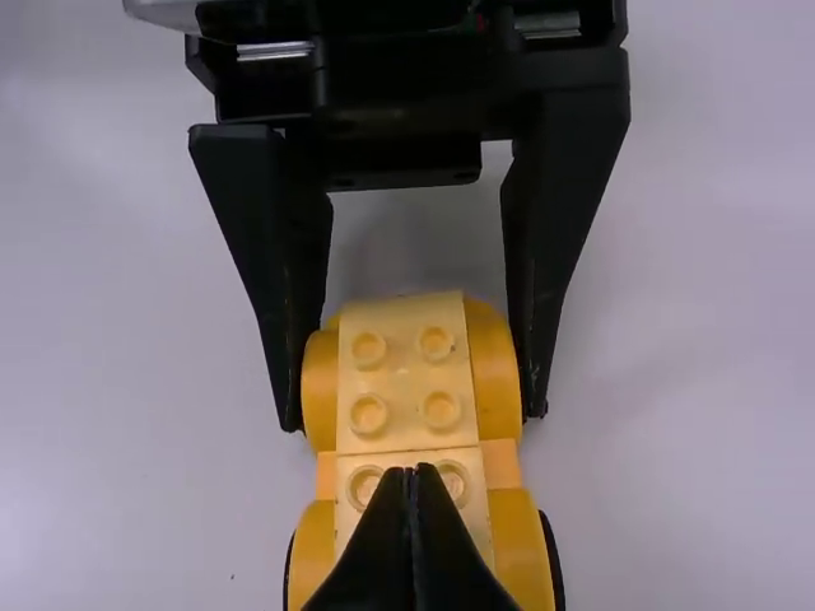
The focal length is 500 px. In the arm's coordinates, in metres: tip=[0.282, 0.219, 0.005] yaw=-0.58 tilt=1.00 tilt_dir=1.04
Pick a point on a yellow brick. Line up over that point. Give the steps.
Yellow brick: at (409, 409)
Where the gripper would land: (426, 529)
Gap right in the image ≈ -0.003 m
Gap up in the image ≈ 0.022 m
Image right, in the arm's axes = (cos(yaw), sin(yaw)) = (cos(-0.58), sin(-0.58)) = (0.836, -0.548)
Image up, in the arm's axes = (-sin(yaw), cos(yaw)) = (0.548, 0.836)
Move = gap right × image right + gap up × image up = -0.003 × (0.836, -0.548) + 0.022 × (0.548, 0.836) = (0.010, 0.020) m
Target = tip + move = (0.282, 0.219) + (0.010, 0.020) = (0.292, 0.239) m
Length of the move = √(0.010² + 0.020²) = 0.022 m
Lined up to begin with (within 0.02 m)? 0.022 ≥ 0.02, so no
